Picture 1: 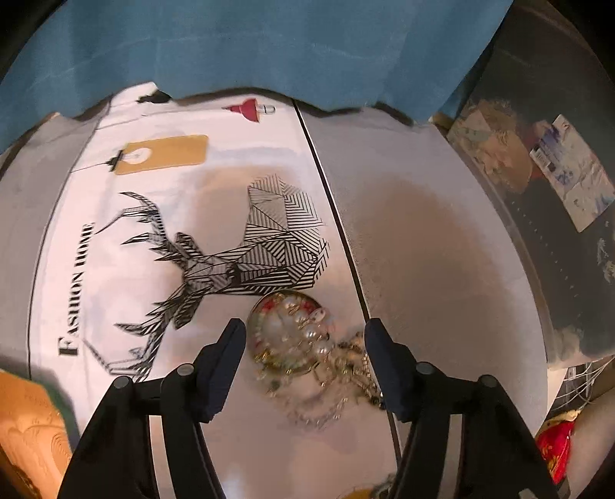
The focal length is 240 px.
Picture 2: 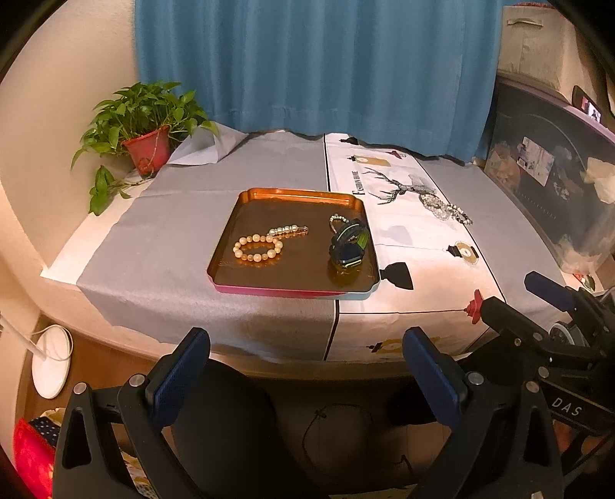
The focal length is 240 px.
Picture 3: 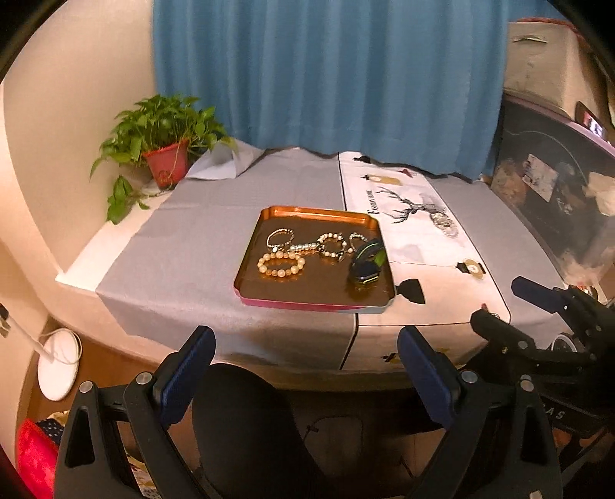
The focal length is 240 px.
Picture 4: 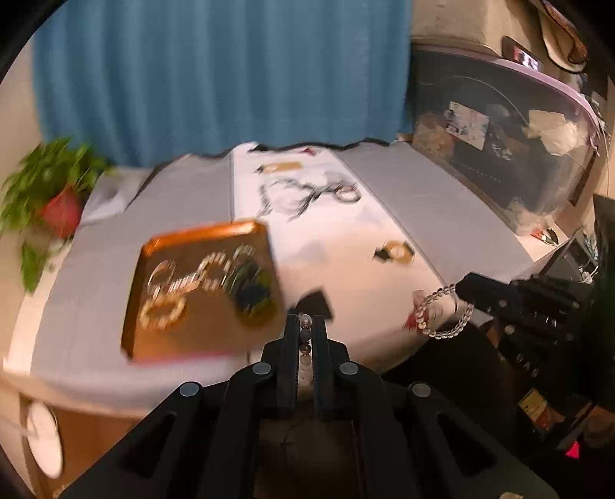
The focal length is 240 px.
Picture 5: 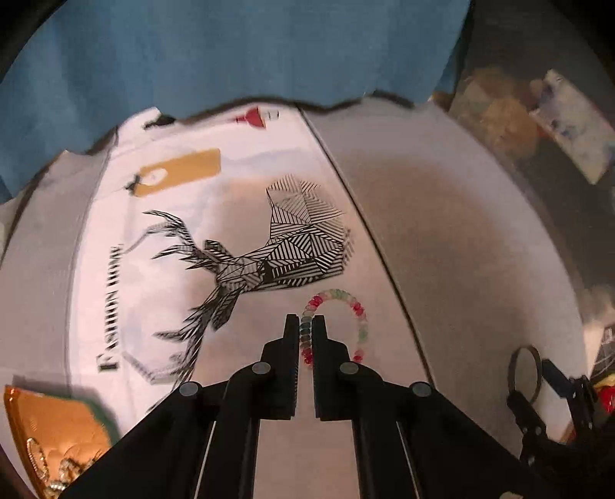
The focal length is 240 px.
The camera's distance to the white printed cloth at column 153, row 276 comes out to 17.4 cm.
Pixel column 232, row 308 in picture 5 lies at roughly 16.8 cm from the camera.
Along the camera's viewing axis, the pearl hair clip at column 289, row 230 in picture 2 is 40.4 cm out.
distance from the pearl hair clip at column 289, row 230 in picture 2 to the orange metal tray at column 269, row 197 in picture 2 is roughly 12.3 cm
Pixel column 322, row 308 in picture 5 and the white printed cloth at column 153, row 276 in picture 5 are 14.4 cm apart.
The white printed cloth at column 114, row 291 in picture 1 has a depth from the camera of 14.0 cm.
